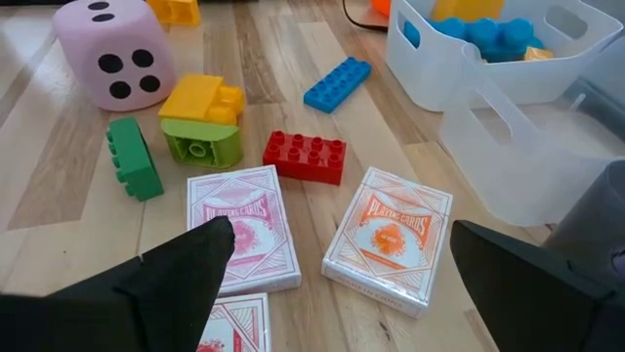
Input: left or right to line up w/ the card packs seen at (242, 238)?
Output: left
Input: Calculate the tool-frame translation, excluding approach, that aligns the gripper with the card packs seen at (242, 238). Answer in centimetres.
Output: left: 5.6 centimetres, down: 5.2 centimetres
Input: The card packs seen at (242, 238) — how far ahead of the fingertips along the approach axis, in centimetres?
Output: about 8.0 centimetres
